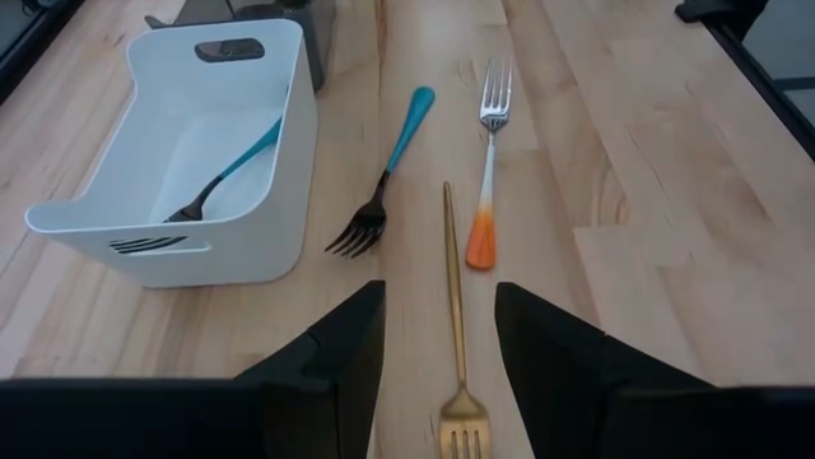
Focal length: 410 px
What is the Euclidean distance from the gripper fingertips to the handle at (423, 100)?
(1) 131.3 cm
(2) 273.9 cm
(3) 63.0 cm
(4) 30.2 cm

4

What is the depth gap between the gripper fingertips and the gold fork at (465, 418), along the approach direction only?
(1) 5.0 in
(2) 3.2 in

2

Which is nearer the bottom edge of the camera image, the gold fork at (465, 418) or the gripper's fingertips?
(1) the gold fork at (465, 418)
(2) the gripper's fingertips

1

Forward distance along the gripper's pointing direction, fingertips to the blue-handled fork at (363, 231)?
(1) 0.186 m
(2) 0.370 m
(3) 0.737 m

1

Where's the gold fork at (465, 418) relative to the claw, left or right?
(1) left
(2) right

2

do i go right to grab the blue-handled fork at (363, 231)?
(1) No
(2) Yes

1

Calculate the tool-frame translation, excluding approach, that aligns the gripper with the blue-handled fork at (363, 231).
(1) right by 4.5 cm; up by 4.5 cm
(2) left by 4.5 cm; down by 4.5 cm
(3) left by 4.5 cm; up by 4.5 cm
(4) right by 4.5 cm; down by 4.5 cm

2

